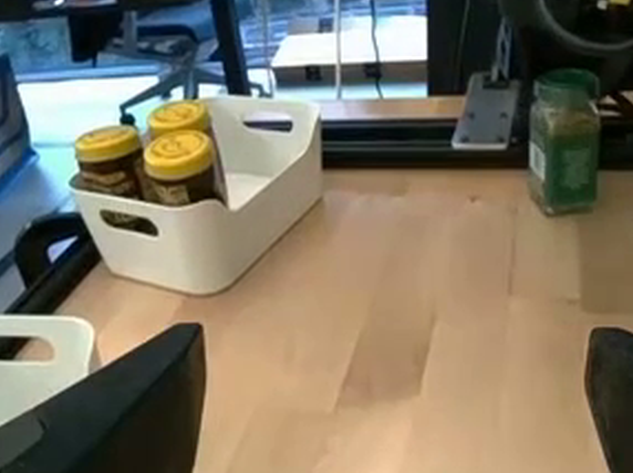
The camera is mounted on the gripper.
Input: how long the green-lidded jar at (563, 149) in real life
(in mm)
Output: Probably 110 millimeters.
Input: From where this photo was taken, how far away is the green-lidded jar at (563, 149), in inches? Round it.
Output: It's 21 inches away.
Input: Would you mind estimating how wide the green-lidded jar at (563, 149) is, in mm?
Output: Maybe 50 millimeters.
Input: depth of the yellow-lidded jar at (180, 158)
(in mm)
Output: It's roughly 496 millimeters from the lens.
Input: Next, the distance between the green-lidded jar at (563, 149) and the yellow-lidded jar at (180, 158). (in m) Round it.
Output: Straight line: 0.28 meters.
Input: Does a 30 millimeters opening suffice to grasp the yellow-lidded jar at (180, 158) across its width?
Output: nope
